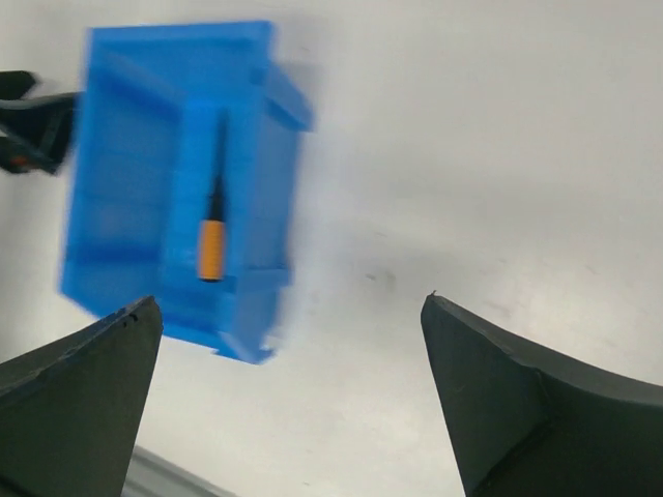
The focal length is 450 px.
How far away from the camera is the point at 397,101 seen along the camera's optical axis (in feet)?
1.24

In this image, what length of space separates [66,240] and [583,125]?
396mm

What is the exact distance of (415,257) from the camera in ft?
1.22

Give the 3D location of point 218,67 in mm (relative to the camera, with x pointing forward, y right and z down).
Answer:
(348, -90, -143)

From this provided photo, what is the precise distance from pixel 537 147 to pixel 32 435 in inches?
14.25

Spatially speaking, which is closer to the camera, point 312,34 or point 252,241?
point 252,241

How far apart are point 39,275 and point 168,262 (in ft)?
0.58

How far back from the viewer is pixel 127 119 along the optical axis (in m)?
0.36

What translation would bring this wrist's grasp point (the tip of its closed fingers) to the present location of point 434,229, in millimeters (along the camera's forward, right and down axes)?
(219, 95, -34)

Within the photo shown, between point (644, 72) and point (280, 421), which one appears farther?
point (280, 421)

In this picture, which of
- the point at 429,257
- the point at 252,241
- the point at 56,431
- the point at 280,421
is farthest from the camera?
the point at 280,421

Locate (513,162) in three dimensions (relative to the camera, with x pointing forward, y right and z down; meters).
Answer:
(0.354, 0.138, -0.066)

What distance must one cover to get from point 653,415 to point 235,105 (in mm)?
406

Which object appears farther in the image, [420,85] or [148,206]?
[148,206]

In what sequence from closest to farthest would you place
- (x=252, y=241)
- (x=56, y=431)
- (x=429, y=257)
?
(x=56, y=431) → (x=252, y=241) → (x=429, y=257)

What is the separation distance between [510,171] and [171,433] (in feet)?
1.27

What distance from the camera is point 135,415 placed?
0.12m

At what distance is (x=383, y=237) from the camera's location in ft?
1.24

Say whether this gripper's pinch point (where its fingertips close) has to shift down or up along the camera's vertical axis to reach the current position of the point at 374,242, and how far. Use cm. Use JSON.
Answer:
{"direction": "up", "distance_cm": 2.4}

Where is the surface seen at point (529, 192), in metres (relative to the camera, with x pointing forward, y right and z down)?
(0.350, 0.149, -0.043)

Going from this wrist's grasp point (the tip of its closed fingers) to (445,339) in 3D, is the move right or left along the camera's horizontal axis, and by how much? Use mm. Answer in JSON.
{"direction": "right", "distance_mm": 46}

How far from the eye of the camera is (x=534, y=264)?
0.35m

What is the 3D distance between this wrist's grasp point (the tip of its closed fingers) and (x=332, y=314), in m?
0.24

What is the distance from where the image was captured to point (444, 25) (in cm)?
37.1

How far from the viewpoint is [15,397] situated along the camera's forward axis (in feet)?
0.23

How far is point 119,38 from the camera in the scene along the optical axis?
0.32m

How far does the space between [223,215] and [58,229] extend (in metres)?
0.22
